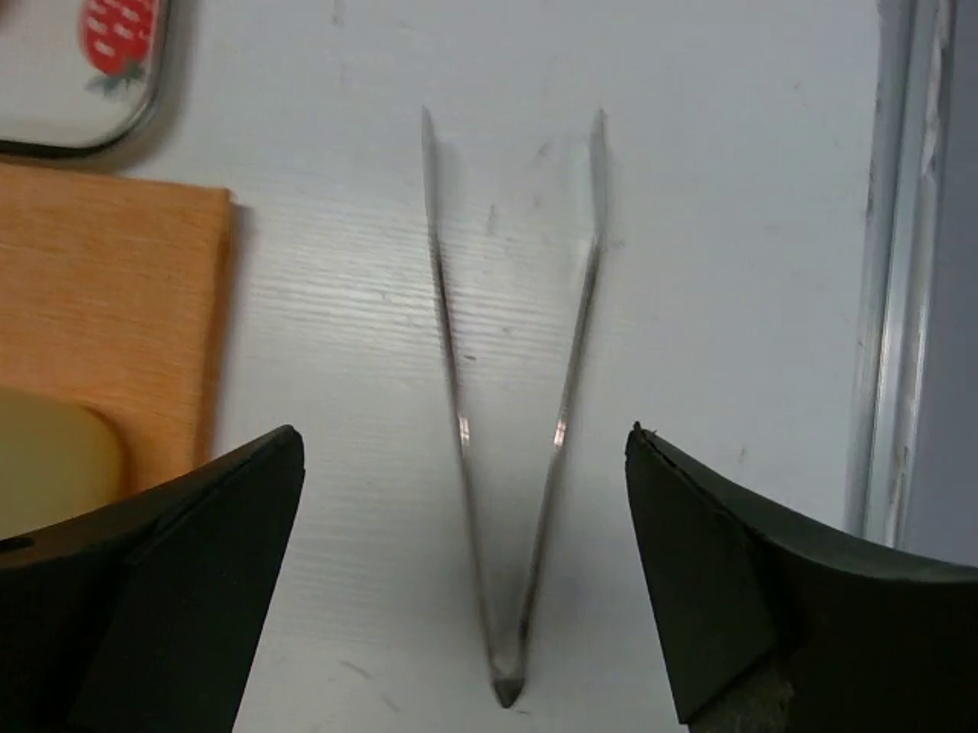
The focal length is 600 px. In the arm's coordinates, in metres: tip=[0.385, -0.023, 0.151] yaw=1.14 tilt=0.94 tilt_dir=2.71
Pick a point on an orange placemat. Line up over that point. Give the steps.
Orange placemat: pixel (113, 263)
Where the gripper would land: (476, 425)
Offset right in the picture ≈ -0.171 m
Offset up in the picture ≈ 0.075 m
Picture right, in the arm's axes = (cos(yaw), sin(yaw)) = (cos(1.14), sin(1.14)) = (0.418, 0.909)
Picture up, in the arm's axes = (-sin(yaw), cos(yaw)) = (-0.909, 0.418)
Move = offset right * picture right + offset up * picture up = -0.171 * (0.418, 0.909) + 0.075 * (-0.909, 0.418) = (-0.140, -0.124) m
New position = tip + move = (0.385, -0.023) + (-0.140, -0.124) = (0.245, -0.147) m
Distance to move = sqrt((-0.140)^2 + (-0.124)^2) = 0.187 m
Lined up to begin with (within 0.02 m)? 0.187 >= 0.02, so no
